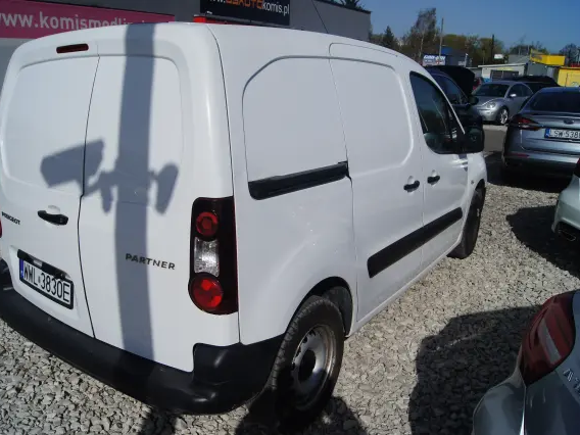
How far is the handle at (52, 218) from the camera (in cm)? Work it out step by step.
Endpoints: (37, 213), (68, 220)
Real span ≈ 14.3 cm
Span in pixels = √((68 - 37)² + (220 - 213)²) = 32 px
Focal length ≈ 490 px
Distance from the camera = focal length · real span / span in pixels = 490 · 14.3 / 32 = 219.0 cm
